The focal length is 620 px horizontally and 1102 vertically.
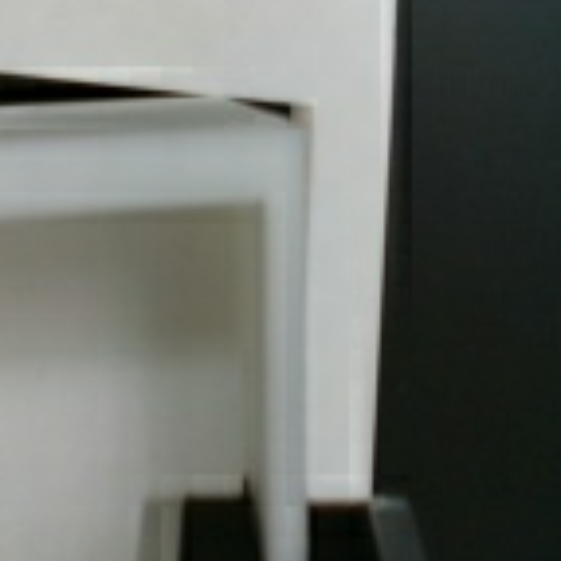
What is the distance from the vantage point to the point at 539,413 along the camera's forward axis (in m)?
0.207

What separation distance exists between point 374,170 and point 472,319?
2.32 inches

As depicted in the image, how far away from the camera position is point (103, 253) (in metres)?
0.097

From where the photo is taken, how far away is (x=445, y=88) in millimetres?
191

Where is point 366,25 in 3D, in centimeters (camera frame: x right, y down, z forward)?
(2.2, -3.6, 15.5)

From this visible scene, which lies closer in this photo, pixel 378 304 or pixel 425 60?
pixel 378 304

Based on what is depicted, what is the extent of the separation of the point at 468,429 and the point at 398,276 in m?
0.037

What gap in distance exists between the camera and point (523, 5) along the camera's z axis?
19.3 centimetres

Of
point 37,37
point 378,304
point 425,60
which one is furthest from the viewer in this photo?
point 425,60

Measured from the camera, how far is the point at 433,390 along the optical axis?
0.656 feet

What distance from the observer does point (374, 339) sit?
163mm

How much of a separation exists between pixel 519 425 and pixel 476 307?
2.7 centimetres

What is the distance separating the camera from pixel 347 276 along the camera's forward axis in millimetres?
160

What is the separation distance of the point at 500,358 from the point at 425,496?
0.034 m

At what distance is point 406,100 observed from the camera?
0.189m

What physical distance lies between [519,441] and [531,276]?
0.098 ft

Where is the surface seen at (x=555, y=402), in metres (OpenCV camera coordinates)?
(0.087, 0.021, 0.208)

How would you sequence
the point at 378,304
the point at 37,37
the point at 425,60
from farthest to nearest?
the point at 425,60 > the point at 378,304 > the point at 37,37

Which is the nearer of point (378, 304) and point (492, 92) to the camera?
point (378, 304)

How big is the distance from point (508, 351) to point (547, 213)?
27 mm

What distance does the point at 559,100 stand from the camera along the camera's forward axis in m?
0.198

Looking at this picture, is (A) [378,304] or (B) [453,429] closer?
(A) [378,304]

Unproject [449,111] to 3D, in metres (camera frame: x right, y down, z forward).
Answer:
(0.051, -0.029, 0.192)
